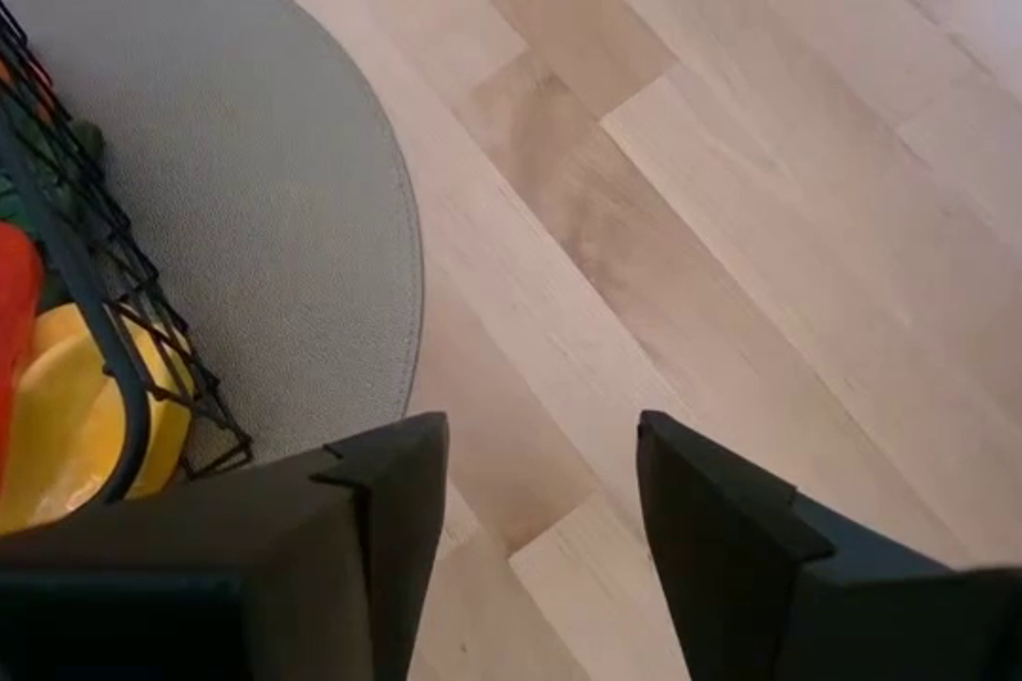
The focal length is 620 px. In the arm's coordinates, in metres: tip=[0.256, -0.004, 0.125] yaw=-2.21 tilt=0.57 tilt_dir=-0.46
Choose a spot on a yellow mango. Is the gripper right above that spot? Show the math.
Yellow mango: at (65, 426)
Going straight down, the gripper lands at: (548, 458)
Error right in the image ~ -0.153 m
Error up in the image ~ 0.008 m
Image right, in the arm's axes = (cos(yaw), sin(yaw)) = (cos(-2.21), sin(-2.21)) = (-0.597, -0.803)
Image up, in the arm's axes = (-sin(yaw), cos(yaw)) = (0.803, -0.597)
Move = error right * image right + error up * image up = -0.153 * (-0.597, -0.803) + 0.008 * (0.803, -0.597) = (0.098, 0.118) m
New position = tip + move = (0.256, -0.004) + (0.098, 0.118) = (0.354, 0.114) m
Distance to move = sqrt(0.098**2 + 0.118**2) = 0.153 m
Lined up (within 0.02 m)? 0.153 >= 0.02, so no
